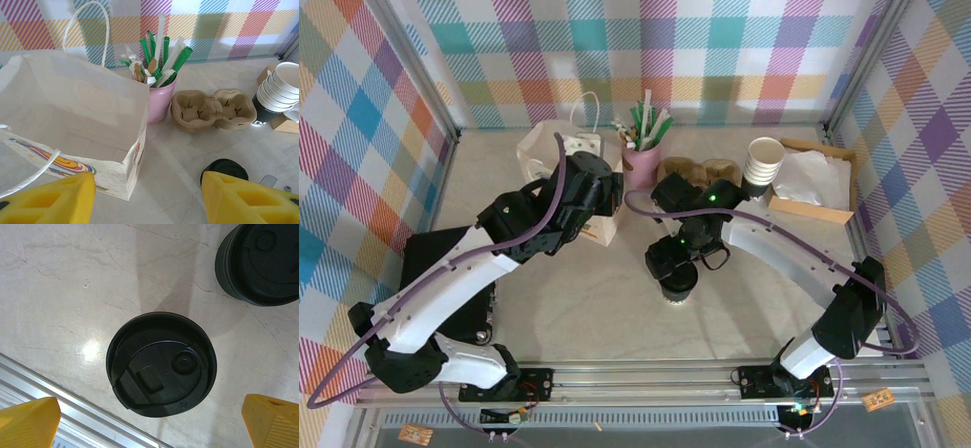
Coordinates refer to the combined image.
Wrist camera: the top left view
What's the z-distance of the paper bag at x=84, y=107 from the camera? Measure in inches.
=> Approx. 14.5 in.
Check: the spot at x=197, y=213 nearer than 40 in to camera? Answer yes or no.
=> Yes.
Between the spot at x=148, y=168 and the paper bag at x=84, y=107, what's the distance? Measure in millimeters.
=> Approx. 211 mm.
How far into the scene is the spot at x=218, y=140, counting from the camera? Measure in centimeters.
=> Approx. 50.1 cm.
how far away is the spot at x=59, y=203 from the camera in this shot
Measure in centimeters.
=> Approx. 6.2 cm.
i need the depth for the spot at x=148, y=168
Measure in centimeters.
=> Approx. 44.9 cm.
